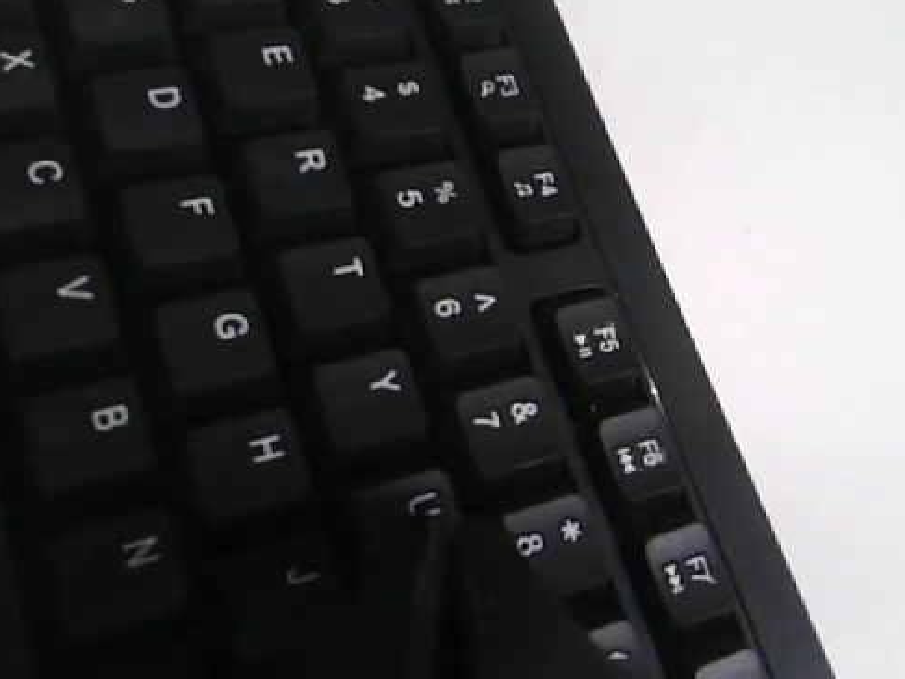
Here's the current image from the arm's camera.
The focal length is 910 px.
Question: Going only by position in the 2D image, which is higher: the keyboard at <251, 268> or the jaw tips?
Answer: the keyboard at <251, 268>

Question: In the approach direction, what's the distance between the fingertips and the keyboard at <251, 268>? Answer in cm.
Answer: 3.3 centimeters

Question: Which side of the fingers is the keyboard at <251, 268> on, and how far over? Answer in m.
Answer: left 0.029 meters

